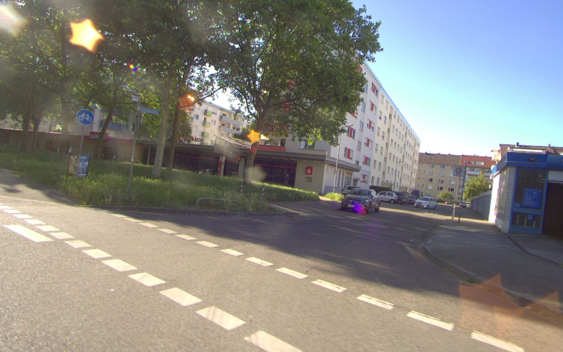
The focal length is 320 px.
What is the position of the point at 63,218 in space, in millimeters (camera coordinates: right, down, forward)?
(-4898, 914, 7336)

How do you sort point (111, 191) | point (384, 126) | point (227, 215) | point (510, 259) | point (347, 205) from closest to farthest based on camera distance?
point (510, 259)
point (111, 191)
point (227, 215)
point (347, 205)
point (384, 126)

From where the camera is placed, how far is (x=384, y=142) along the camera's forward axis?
59.5m

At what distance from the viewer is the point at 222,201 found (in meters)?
12.3

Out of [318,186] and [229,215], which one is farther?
[318,186]

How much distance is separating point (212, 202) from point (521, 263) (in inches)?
383

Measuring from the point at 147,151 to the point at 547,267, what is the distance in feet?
177

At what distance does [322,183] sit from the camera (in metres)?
35.0

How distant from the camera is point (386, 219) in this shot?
17710mm

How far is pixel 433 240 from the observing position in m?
11.2

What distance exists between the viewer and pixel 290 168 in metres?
37.1

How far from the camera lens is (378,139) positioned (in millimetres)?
55394

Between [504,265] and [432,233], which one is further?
[432,233]

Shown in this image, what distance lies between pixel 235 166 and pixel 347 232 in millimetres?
34846

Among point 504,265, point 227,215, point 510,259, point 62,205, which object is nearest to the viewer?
point 504,265

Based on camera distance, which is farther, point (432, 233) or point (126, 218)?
point (432, 233)

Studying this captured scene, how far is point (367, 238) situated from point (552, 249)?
7.75 metres

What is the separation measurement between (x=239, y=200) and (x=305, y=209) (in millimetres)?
5973

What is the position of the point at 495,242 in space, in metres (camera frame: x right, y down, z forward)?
(8.86, 2.64, 12.87)

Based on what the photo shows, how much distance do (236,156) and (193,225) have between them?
32004mm

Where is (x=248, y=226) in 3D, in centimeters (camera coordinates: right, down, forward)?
(-98, 145, 960)

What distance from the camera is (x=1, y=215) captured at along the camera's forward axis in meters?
6.80

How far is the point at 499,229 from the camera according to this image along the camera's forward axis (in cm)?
1782
